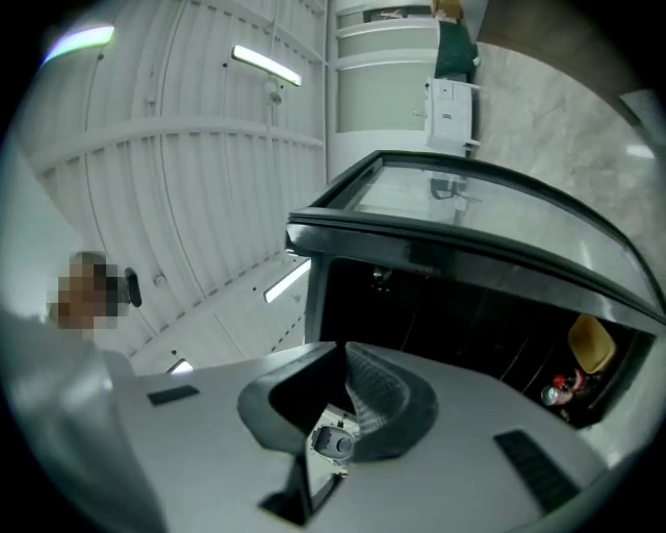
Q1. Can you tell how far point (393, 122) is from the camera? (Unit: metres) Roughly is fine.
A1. 2.10

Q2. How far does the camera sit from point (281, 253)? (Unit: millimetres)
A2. 2583

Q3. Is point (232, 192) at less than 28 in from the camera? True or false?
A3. false

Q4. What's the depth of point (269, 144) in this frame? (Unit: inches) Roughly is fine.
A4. 71

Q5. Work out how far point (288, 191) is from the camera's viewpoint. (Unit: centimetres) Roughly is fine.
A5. 244

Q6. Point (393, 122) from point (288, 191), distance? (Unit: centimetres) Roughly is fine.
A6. 221

